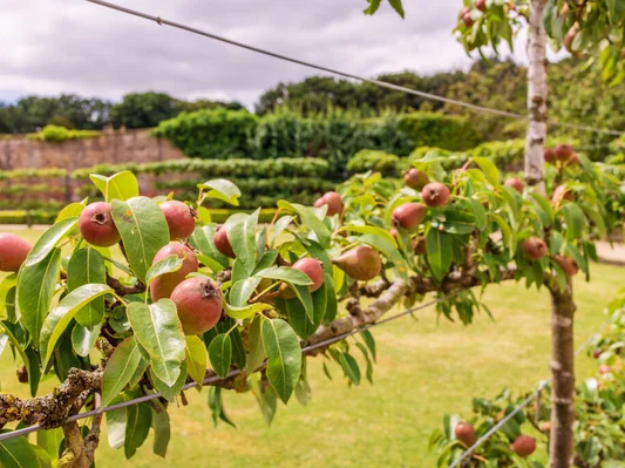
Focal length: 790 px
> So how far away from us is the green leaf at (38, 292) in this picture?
~28.5 inches
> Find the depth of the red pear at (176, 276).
~28.0 inches
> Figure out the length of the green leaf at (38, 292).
~3.4 inches
